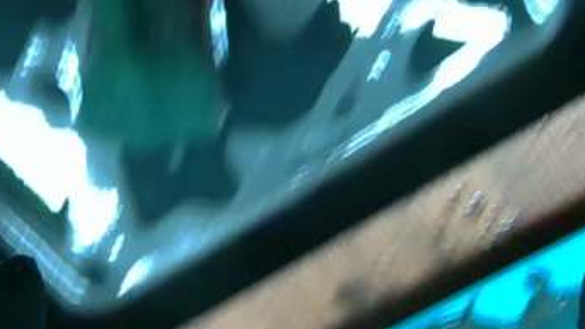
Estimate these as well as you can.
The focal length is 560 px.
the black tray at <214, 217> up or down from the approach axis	Down
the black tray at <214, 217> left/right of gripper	Left
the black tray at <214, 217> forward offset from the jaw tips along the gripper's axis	129 mm
